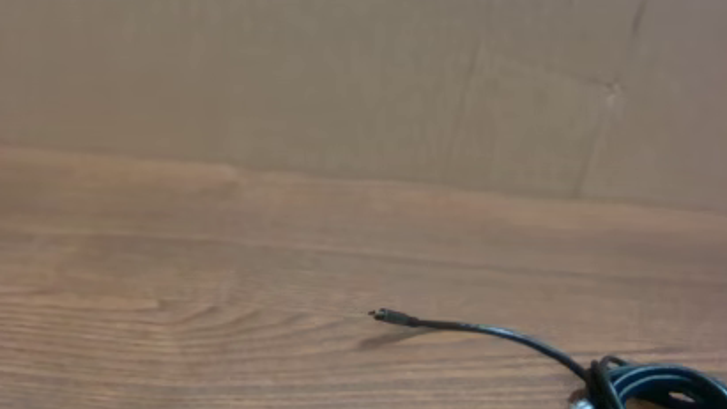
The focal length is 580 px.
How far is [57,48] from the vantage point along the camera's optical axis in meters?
0.546

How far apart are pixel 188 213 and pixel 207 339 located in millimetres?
175

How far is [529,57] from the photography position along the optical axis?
0.597 metres

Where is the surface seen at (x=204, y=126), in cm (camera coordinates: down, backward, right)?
(-8.1, -59.3, -16.7)

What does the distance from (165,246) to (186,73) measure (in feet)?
0.679

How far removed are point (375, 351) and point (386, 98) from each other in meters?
0.304

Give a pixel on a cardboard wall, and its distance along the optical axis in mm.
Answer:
[253,52], 568 mm

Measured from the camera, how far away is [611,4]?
1.915ft

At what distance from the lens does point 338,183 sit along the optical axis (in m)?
0.603

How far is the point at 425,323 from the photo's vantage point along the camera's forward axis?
0.402 metres

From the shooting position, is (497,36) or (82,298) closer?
(82,298)

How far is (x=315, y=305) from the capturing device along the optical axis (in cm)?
40.7

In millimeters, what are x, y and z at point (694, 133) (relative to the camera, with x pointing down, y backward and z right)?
(-71, -647, 338)

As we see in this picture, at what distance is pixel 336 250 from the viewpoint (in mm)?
481

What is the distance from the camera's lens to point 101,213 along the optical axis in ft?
1.574

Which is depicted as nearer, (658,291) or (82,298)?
(82,298)

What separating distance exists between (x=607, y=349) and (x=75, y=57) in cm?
53.5

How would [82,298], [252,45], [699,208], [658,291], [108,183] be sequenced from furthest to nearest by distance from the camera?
[699,208] > [252,45] > [108,183] > [658,291] > [82,298]
